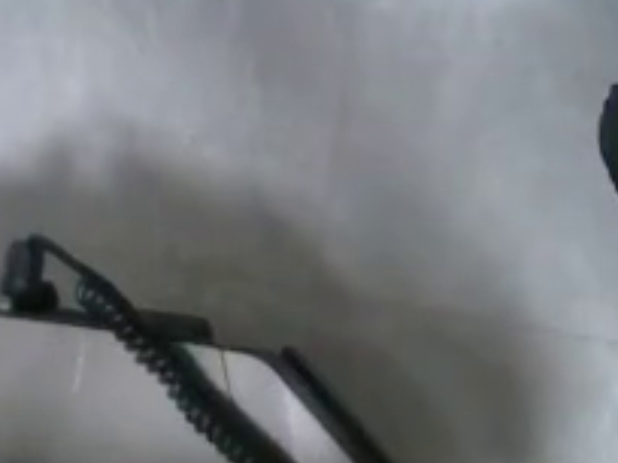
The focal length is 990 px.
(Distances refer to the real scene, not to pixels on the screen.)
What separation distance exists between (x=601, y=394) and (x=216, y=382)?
0.319 m

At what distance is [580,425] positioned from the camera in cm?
75.9

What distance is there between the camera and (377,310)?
0.788 m

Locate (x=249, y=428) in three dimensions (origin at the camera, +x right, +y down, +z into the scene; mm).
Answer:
(-34, 106, 560)

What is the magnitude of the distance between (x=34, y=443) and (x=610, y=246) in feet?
1.409

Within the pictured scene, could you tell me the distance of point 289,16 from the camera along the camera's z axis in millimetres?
808

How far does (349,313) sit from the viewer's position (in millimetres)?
793

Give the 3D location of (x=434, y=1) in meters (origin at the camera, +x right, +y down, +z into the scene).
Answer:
(0.096, -0.181, 0.790)

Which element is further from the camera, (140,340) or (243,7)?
(243,7)

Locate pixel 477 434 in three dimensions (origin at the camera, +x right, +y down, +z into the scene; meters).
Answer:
(0.118, 0.146, 0.772)

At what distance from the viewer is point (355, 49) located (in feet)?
2.617

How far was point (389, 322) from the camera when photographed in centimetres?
78.6

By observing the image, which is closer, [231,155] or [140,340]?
[140,340]

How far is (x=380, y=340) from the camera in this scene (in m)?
0.787

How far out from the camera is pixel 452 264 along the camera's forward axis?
77.9 centimetres

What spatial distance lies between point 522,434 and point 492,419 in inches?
0.89

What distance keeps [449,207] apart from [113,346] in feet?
1.011

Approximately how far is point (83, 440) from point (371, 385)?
10.89 inches

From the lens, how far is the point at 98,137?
83.4 centimetres

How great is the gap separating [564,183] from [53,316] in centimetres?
38.9
